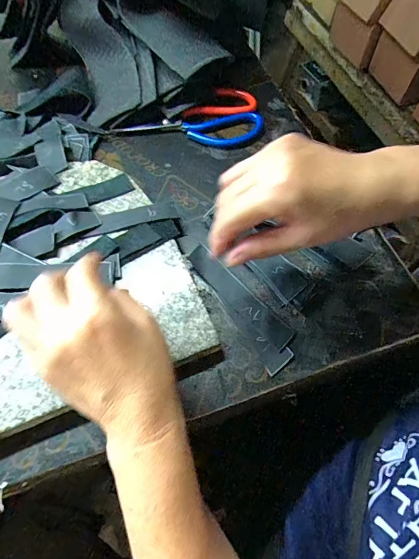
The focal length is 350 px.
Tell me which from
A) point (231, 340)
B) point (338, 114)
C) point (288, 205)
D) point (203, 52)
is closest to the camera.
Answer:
point (288, 205)

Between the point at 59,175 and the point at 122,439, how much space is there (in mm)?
295

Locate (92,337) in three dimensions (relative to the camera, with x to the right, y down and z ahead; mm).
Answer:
(-70, 35, 207)

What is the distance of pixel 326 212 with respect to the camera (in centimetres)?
21.3

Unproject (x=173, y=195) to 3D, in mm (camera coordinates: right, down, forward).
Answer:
(-41, -95, 394)

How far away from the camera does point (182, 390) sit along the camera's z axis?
0.943 feet

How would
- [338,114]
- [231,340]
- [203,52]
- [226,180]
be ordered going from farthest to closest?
[338,114] > [203,52] > [231,340] > [226,180]

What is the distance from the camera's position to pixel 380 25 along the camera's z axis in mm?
810

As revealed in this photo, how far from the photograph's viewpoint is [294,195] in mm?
205

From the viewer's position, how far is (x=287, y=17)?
1225 mm

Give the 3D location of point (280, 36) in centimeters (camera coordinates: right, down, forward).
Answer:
(25.9, -88.9, 126.3)

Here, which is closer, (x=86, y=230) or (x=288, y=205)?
(x=288, y=205)

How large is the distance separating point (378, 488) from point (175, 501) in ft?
0.560

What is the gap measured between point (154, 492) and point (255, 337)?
146mm

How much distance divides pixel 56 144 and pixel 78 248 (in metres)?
0.157

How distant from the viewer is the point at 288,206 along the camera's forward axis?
210mm

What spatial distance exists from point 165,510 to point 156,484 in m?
0.015

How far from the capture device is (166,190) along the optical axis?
1.305 ft

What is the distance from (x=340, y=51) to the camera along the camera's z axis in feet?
3.248

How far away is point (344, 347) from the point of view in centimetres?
30.1

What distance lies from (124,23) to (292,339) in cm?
42.2

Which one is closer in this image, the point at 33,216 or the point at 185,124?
the point at 33,216

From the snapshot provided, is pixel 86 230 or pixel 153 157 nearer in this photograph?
pixel 86 230
